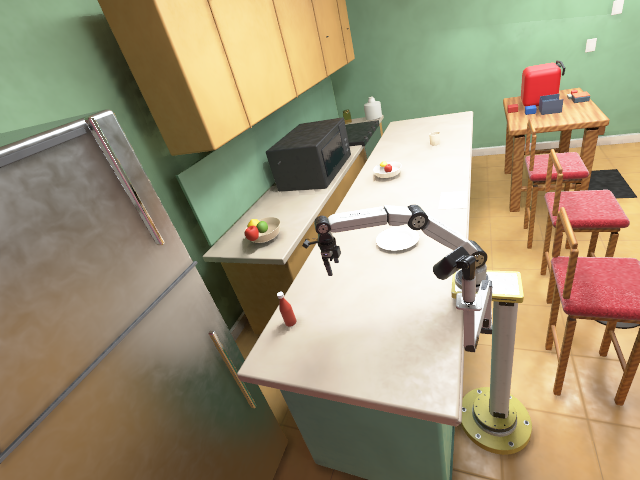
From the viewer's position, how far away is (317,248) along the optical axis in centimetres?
208.8

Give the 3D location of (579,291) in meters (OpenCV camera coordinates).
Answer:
(1.244, 0.247, 1.662)

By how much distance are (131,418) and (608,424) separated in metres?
2.254

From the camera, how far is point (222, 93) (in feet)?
6.673

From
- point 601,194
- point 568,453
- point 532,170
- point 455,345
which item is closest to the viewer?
point 455,345

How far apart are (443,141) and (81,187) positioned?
2.817 meters

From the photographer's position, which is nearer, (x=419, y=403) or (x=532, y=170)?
(x=419, y=403)

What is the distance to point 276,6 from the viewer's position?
2.574 meters

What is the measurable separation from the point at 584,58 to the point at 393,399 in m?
4.687

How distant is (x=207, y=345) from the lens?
4.825ft

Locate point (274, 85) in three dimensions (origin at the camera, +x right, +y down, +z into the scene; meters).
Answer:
(-0.335, -1.138, 2.554)

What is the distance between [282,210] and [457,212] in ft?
4.342

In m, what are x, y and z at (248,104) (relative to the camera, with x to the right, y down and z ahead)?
(-0.467, -0.885, 2.265)

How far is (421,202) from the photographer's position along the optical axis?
2.258 m

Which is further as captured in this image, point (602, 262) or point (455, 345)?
point (602, 262)

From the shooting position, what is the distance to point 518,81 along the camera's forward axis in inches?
168.31

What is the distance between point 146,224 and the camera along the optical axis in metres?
1.175

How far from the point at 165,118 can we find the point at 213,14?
2.094ft

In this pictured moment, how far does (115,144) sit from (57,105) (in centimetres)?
102.7

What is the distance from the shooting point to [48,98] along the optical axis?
1720mm

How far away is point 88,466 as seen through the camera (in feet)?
3.350

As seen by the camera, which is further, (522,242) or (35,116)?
(522,242)

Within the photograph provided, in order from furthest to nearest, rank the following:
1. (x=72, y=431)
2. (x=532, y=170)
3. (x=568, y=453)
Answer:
(x=532, y=170) → (x=568, y=453) → (x=72, y=431)
